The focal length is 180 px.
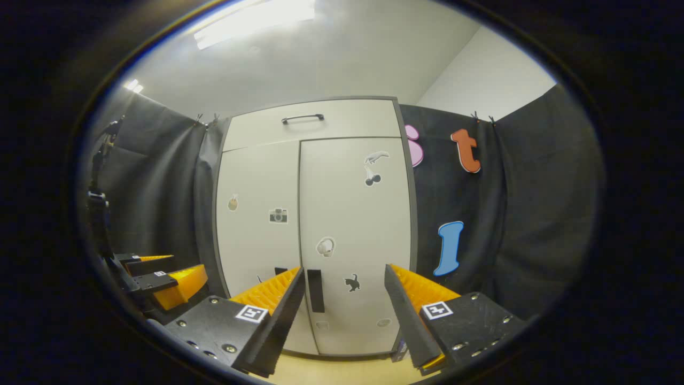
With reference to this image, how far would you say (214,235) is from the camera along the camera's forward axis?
34.5 centimetres

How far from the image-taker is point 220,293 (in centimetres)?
55.3

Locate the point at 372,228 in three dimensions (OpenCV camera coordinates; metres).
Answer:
(0.062, 0.078, 0.359)

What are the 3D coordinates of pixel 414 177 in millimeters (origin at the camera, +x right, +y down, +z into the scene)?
(301, -92, 672)

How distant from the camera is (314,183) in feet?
1.24

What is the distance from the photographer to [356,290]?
340 millimetres

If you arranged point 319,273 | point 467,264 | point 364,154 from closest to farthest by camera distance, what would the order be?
point 319,273
point 364,154
point 467,264

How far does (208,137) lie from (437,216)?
48.49 inches

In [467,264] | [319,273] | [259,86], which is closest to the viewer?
[319,273]

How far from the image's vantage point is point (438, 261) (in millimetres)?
650

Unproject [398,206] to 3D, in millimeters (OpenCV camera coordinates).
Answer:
(122, 24, 363)

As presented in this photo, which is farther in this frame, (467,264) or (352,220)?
(467,264)

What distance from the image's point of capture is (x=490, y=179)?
2.111 feet

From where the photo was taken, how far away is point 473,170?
0.66m

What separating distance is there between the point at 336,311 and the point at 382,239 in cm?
23.6

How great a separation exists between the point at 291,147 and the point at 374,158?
0.20 meters

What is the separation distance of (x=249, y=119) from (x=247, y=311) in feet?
1.80

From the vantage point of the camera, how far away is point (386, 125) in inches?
15.79

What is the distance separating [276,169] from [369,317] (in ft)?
1.57

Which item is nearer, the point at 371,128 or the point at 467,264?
the point at 371,128

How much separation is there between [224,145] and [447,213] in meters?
0.89

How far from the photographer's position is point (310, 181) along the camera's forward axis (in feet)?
1.24

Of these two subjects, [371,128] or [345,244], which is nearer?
[345,244]
